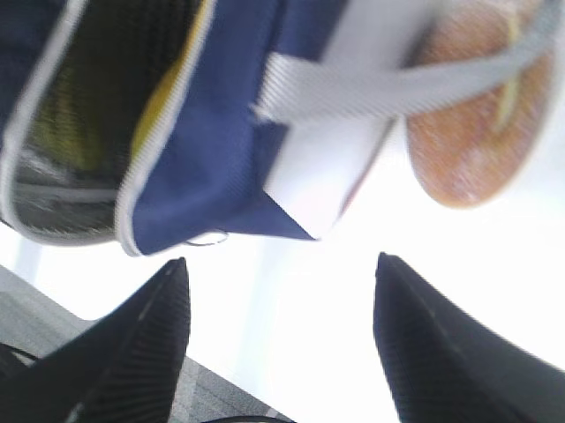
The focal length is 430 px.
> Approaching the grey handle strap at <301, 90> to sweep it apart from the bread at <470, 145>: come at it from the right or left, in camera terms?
right
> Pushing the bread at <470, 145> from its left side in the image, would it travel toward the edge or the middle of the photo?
the edge
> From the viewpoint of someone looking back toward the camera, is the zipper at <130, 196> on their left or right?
right
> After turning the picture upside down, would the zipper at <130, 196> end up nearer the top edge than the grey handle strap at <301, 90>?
yes
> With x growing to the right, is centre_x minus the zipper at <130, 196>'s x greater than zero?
yes
